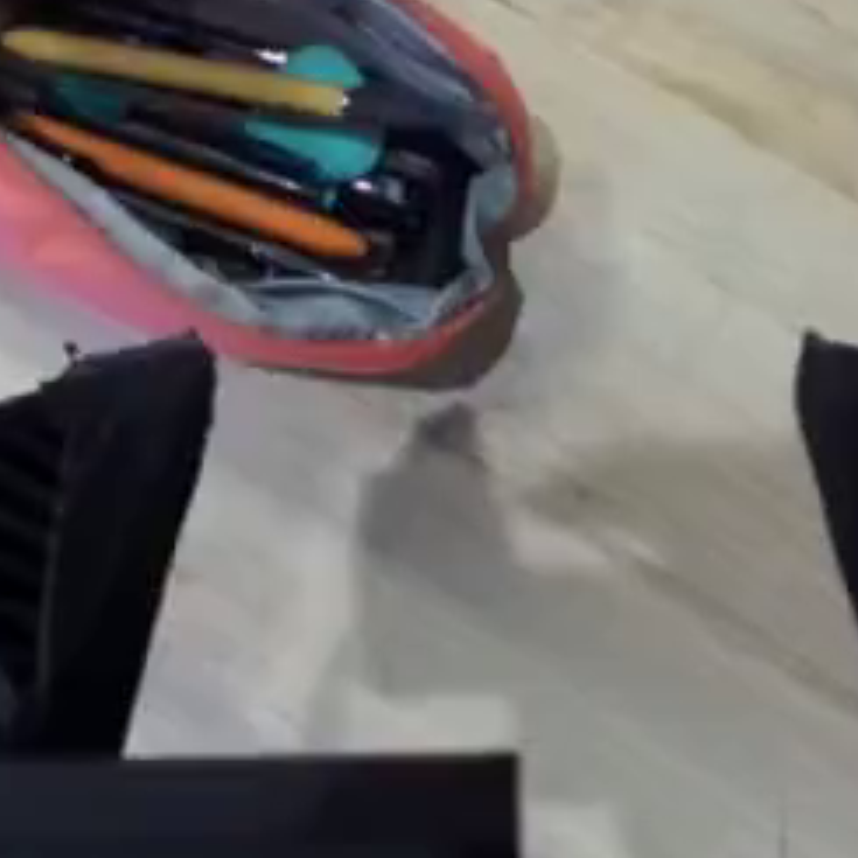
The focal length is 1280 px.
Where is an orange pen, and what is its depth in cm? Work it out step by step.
Pixel: (138, 169)
Endpoints: (16, 125), (365, 253)
Apparent size = √((365 - 16)² + (253 - 125)²) = 372 px
Physical size ≈ 11.1 cm
Distance = focal length · physical size / apparent size = 1280 · 11.1 / 372 = 38.2 cm
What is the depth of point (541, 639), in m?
0.394
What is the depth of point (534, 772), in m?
0.389
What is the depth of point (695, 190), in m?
0.409
